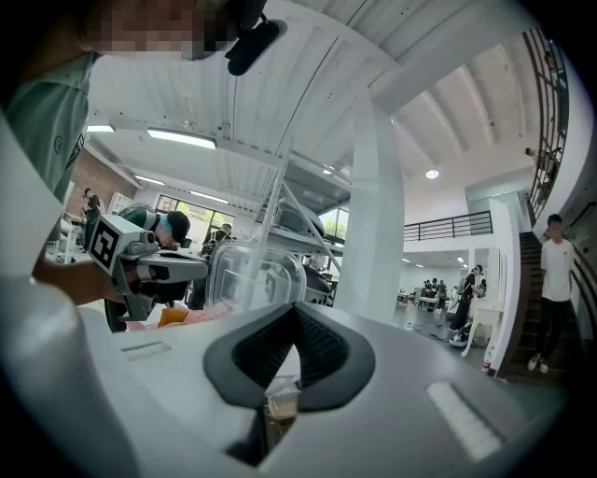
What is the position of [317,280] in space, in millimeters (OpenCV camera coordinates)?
(128, 287, 862)

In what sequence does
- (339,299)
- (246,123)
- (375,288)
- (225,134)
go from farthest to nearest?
1. (225,134)
2. (246,123)
3. (339,299)
4. (375,288)

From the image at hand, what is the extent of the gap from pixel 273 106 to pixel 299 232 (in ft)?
5.489

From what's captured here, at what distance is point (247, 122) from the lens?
1.664 metres

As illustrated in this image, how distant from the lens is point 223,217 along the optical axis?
17.044ft

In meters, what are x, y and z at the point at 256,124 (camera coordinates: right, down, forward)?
(-0.581, -1.591, 1.689)

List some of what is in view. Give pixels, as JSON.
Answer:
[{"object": "railed balcony", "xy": [449, 226]}, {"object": "person", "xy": [558, 265]}, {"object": "staircase", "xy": [535, 307]}]

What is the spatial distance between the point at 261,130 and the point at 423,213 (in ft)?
23.233

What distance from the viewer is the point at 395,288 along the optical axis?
0.622 m

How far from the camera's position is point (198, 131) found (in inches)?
70.88

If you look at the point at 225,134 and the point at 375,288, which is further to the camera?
the point at 225,134

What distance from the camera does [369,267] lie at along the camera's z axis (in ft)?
1.874

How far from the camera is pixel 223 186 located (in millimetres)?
3865

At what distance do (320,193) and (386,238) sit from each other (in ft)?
2.329

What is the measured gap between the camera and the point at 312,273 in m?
0.868

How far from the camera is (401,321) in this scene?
2722 millimetres

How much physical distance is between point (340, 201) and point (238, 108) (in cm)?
181.7
